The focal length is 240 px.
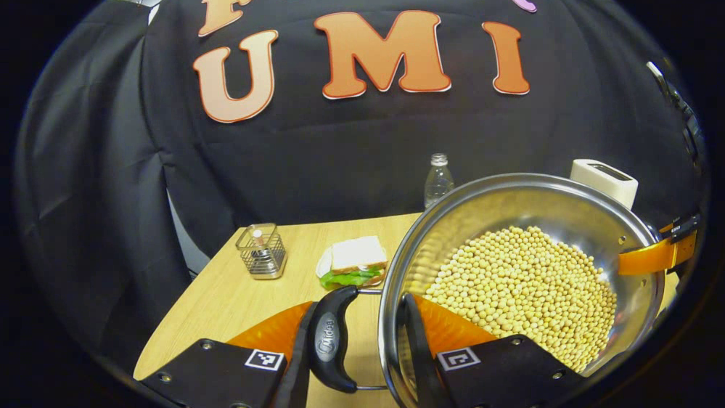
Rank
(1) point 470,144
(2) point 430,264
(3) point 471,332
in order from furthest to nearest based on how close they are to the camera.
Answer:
(1) point 470,144, (2) point 430,264, (3) point 471,332

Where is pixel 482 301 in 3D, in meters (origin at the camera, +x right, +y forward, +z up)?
(0.092, 0.145, -0.087)

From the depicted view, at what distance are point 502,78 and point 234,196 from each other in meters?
0.819

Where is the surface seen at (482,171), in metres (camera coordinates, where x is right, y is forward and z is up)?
(0.334, 0.572, 0.096)

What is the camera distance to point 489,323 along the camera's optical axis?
0.129 meters

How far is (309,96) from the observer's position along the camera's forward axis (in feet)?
1.521

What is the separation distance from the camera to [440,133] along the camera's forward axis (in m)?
0.507

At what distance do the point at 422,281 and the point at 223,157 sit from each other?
0.585 metres

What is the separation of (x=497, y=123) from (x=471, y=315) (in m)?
0.557

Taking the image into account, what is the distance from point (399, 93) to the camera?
454 mm

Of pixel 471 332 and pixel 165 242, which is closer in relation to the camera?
pixel 471 332

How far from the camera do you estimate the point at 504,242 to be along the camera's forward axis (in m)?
0.185

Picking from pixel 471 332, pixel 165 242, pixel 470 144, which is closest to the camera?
pixel 471 332

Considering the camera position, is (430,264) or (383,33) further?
(383,33)

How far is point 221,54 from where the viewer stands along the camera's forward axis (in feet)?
1.218

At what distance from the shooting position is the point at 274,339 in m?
0.077

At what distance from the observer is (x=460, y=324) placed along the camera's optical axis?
88mm

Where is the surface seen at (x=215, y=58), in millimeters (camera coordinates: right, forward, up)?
(-372, 375, 407)

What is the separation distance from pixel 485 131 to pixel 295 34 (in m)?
0.543

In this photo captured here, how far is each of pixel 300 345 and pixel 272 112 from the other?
21.40 inches

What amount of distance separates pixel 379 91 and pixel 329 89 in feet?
0.371

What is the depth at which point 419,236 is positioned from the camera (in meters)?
0.148

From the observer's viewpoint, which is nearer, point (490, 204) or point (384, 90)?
point (490, 204)
